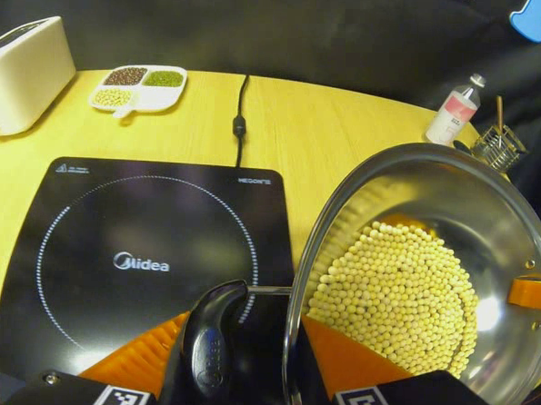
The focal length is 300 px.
### Range to point (x=320, y=162)? [mm]
406 mm

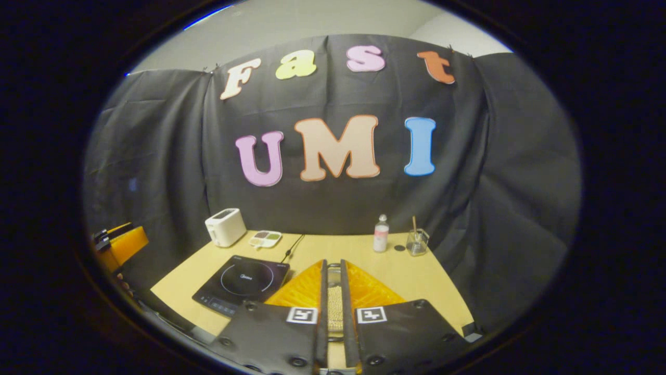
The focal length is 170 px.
### Range to point (x=457, y=161)? [mm]
683 mm

